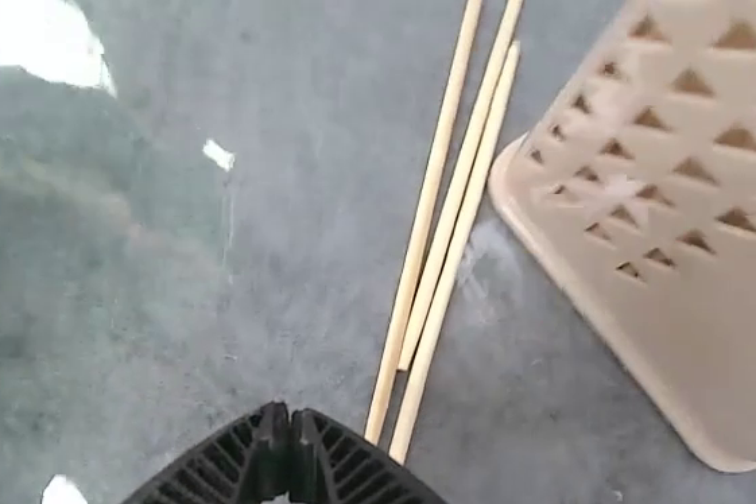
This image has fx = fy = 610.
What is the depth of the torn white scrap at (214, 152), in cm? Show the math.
Physical size ≈ 1.2 cm
Edges: (204, 146), (232, 164)
Size in the image = √((232 − 204)² + (164 − 146)²) = 33 px
Depth = focal length × physical size ÷ size in the image = 610 × 1.2 ÷ 33 = 22.2 cm
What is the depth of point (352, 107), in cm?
23.2
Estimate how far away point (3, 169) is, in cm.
21.7
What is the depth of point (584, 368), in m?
0.222
